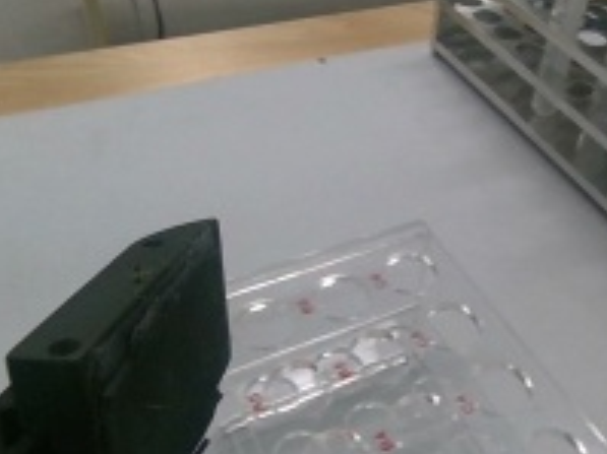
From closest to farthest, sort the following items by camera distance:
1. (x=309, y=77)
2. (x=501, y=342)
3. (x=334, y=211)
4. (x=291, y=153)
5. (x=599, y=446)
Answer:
(x=599, y=446) < (x=501, y=342) < (x=334, y=211) < (x=291, y=153) < (x=309, y=77)

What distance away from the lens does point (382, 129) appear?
1.271 feet

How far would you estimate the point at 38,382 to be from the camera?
0.225 feet

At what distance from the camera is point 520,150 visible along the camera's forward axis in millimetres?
370

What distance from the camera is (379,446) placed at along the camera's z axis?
16.2 centimetres

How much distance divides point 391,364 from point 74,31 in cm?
200.9

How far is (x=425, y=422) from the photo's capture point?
16.6 centimetres

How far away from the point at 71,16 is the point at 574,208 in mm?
1989

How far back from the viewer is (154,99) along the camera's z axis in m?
0.413

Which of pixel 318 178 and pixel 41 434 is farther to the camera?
pixel 318 178

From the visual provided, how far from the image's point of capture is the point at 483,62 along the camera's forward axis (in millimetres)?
412

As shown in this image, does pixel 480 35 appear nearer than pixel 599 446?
No

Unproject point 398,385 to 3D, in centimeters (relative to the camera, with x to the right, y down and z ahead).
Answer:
(2.6, 4.3, 17.5)

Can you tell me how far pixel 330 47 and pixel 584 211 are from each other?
0.249m

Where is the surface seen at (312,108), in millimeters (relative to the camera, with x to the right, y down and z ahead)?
(7, -71, 404)

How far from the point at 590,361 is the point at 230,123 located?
23.7 cm

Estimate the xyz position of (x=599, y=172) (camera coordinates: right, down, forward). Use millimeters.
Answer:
(156, -29, 330)

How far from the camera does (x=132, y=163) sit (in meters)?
0.366

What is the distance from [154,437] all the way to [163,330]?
0.040ft

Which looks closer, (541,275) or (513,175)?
(541,275)

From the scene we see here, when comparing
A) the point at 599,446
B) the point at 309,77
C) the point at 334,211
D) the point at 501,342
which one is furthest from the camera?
the point at 309,77

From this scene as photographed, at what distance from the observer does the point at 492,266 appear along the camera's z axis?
30.2 centimetres
